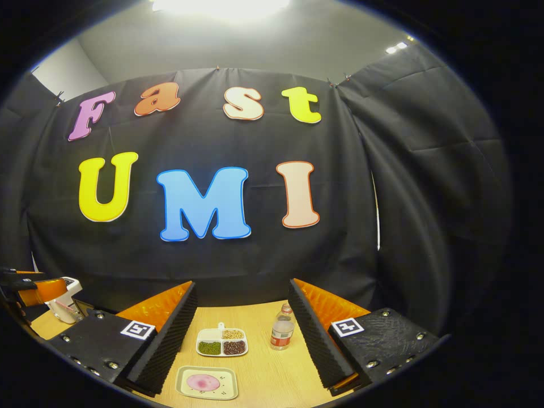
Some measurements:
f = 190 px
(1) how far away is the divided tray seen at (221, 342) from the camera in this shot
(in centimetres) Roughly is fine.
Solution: Around 38 centimetres.
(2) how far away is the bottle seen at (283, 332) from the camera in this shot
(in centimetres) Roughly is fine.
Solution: Around 35 centimetres.
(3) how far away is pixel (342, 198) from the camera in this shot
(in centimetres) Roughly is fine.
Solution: Around 77 centimetres.
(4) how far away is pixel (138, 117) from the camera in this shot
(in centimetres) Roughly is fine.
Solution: Around 54 centimetres.
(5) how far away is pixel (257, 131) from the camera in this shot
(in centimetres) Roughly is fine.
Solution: Around 69 centimetres.
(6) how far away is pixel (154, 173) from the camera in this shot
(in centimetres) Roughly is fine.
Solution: Around 55 centimetres.
